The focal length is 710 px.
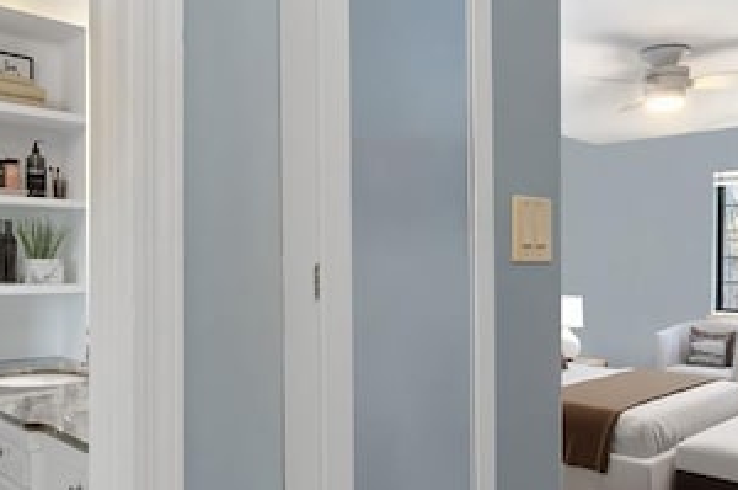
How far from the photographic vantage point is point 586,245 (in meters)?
7.33

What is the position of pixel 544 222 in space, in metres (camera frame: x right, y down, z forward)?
(0.38, -0.05, 1.50)

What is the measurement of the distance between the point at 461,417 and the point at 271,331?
1.38ft

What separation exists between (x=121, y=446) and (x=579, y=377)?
4267 millimetres

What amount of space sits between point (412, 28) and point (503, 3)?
315mm

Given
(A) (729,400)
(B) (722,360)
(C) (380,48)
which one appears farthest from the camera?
(B) (722,360)

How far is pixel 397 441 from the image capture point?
45.0 inches

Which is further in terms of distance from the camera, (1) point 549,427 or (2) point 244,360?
(1) point 549,427

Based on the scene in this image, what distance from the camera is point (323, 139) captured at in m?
1.02

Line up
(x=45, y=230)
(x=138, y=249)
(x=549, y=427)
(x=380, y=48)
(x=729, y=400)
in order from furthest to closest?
(x=729, y=400) > (x=45, y=230) > (x=549, y=427) > (x=380, y=48) > (x=138, y=249)

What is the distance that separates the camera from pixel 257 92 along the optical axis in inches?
40.5

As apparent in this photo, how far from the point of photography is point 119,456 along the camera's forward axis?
900 mm

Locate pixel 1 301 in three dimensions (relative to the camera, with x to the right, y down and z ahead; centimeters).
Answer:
(-140, 22, 280)

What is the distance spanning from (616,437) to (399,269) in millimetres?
2856

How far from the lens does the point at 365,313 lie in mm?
1098

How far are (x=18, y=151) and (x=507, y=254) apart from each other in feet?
7.04

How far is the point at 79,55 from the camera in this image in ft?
9.12

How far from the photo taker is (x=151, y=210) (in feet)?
2.97

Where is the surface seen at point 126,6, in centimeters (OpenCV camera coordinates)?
(-30, -30, 91)

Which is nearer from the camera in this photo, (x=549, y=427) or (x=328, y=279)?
(x=328, y=279)

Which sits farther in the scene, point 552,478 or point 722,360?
point 722,360

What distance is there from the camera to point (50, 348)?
2872mm

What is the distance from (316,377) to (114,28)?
53 cm
